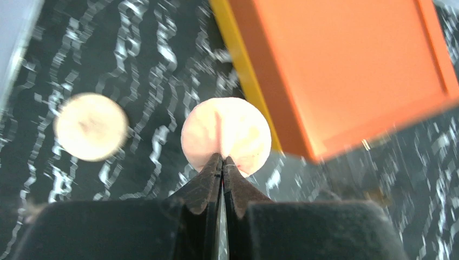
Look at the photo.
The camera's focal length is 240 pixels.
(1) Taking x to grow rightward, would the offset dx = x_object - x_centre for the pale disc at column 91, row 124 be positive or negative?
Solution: negative
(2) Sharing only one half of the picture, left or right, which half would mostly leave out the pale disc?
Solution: right
